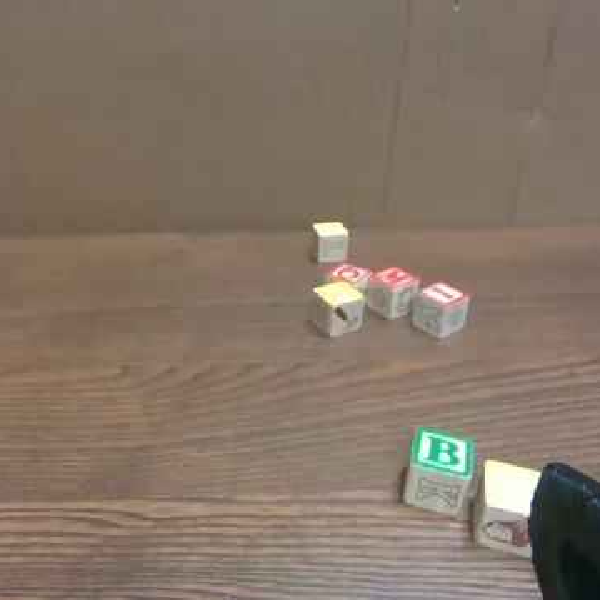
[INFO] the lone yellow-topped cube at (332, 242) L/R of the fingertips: Right.
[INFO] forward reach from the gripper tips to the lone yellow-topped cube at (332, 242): 16.7 in.
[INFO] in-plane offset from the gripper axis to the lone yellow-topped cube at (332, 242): 3.5 in to the right, then 4.2 in down.
